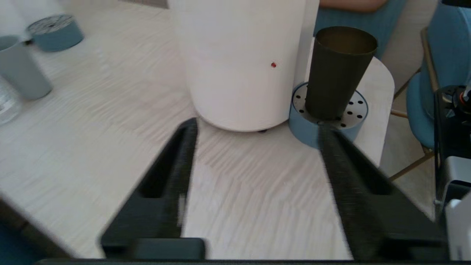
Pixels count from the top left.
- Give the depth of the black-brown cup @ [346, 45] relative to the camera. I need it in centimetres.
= 32.6
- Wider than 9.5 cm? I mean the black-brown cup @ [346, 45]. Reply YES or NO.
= NO
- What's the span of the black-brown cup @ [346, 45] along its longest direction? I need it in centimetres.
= 12.8
